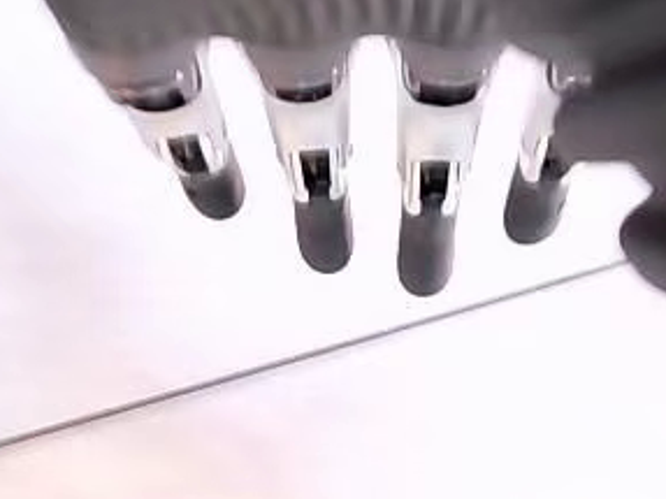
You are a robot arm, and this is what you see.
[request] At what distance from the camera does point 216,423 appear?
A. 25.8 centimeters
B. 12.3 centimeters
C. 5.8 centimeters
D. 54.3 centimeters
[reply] D. 54.3 centimeters
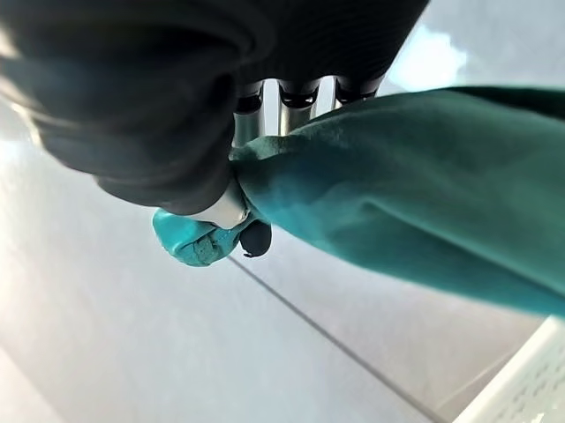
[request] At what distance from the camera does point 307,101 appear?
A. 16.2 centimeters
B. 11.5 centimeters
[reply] B. 11.5 centimeters
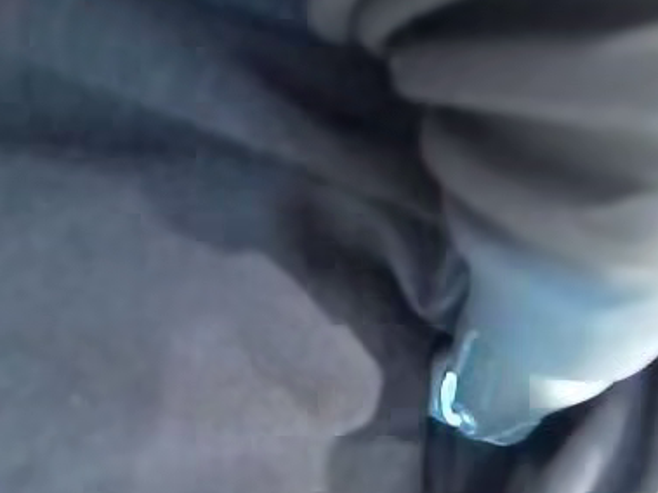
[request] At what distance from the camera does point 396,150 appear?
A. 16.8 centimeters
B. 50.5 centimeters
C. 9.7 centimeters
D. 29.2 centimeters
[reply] C. 9.7 centimeters
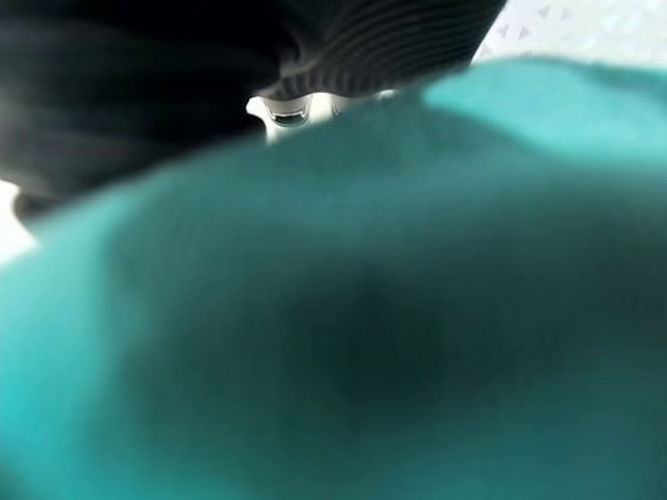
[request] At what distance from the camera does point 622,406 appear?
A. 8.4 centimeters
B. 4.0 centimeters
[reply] B. 4.0 centimeters
